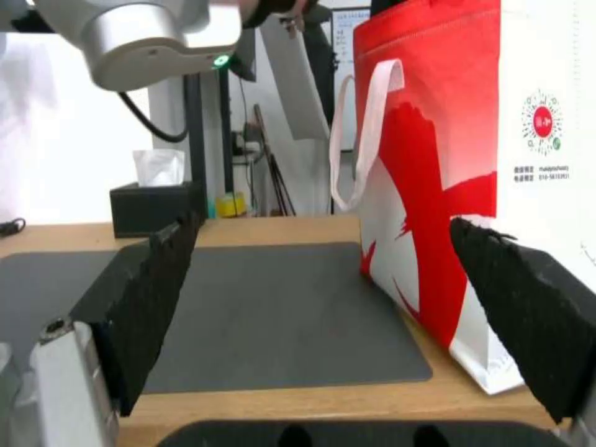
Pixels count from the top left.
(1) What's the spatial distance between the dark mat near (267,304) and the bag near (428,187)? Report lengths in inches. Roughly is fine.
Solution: 10 inches.
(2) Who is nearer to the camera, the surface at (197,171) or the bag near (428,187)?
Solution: The bag near (428,187).
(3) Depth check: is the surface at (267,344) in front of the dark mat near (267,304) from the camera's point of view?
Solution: Yes.
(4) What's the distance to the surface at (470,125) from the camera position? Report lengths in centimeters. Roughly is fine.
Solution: 27 centimeters.
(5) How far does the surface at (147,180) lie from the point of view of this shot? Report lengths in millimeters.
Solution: 780 millimeters.
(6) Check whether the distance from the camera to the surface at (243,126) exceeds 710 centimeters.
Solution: No.
